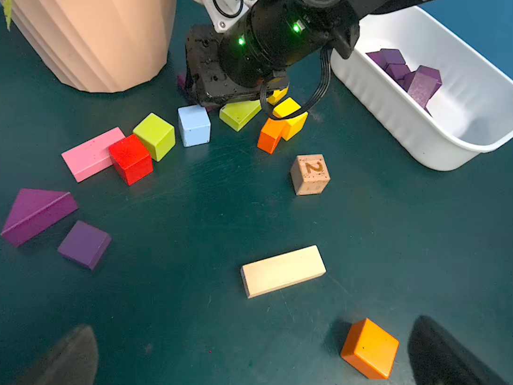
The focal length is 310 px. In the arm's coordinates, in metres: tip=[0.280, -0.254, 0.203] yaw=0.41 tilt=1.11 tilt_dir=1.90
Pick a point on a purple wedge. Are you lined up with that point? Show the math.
Purple wedge: pixel (35, 213)
Spot straight below the gripper: (211, 371)
Error right in the image: about -0.155 m
Error up in the image: about 0.099 m
Image right, in the arm's axes = (cos(yaw), sin(yaw)) = (cos(0.41), sin(0.41)) = (0.917, 0.399)
Image up, in the arm's axes = (-sin(yaw), cos(yaw)) = (-0.399, 0.917)
Move = error right * image right + error up * image up = -0.155 * (0.917, 0.399) + 0.099 * (-0.399, 0.917) = (-0.182, 0.029) m
Goal = tip + move = (0.280, -0.254) + (-0.182, 0.029) = (0.098, -0.225) m
Length of the move = sqrt((-0.182)^2 + 0.029^2) = 0.184 m
Lined up (within 0.02 m)? 0.184 >= 0.02, so no
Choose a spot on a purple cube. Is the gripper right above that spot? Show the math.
Purple cube: pixel (84, 245)
Spot straight below the gripper: (211, 371)
Error right in the image: about -0.114 m
Error up in the image: about 0.081 m
Image right, in the arm's axes = (cos(yaw), sin(yaw)) = (cos(0.41), sin(0.41)) = (0.917, 0.399)
Image up, in the arm's axes = (-sin(yaw), cos(yaw)) = (-0.399, 0.917)
Move = error right * image right + error up * image up = -0.114 * (0.917, 0.399) + 0.081 * (-0.399, 0.917) = (-0.137, 0.029) m
Goal = tip + move = (0.280, -0.254) + (-0.137, 0.029) = (0.143, -0.225) m
Length of the move = sqrt((-0.137)^2 + 0.029^2) = 0.140 m
Lined up (within 0.02 m)? 0.140 >= 0.02, so no
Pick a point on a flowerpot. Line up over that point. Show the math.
Flowerpot: pixel (98, 3)
Spot straight below the gripper: (211, 371)
Error right in the image: about -0.123 m
Error up in the image: about 0.240 m
Image right, in the arm's axes = (cos(yaw), sin(yaw)) = (cos(0.41), sin(0.41)) = (0.917, 0.399)
Image up, in the arm's axes = (-sin(yaw), cos(yaw)) = (-0.399, 0.917)
Move = error right * image right + error up * image up = -0.123 * (0.917, 0.399) + 0.240 * (-0.399, 0.917) = (-0.209, 0.171) m
Goal = tip + move = (0.280, -0.254) + (-0.209, 0.171) = (0.071, -0.083) m
Length of the move = sqrt((-0.209)^2 + 0.171^2) = 0.270 m
Lined up before the move (within 0.02 m)? 0.270 >= 0.02, so no
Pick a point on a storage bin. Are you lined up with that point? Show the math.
Storage bin: pixel (440, 144)
Spot straight below the gripper: (211, 371)
Error right in the image: about 0.236 m
Error up in the image: about 0.196 m
Image right, in the arm's axes = (cos(yaw), sin(yaw)) = (cos(0.41), sin(0.41)) = (0.917, 0.399)
Image up, in the arm's axes = (-sin(yaw), cos(yaw)) = (-0.399, 0.917)
Move = error right * image right + error up * image up = 0.236 * (0.917, 0.399) + 0.196 * (-0.399, 0.917) = (0.138, 0.274) m
Goal = tip + move = (0.280, -0.254) + (0.138, 0.274) = (0.418, 0.020) m
Length of the move = sqrt(0.138^2 + 0.274^2) = 0.307 m
Lined up (within 0.02 m)? 0.307 >= 0.02, so no
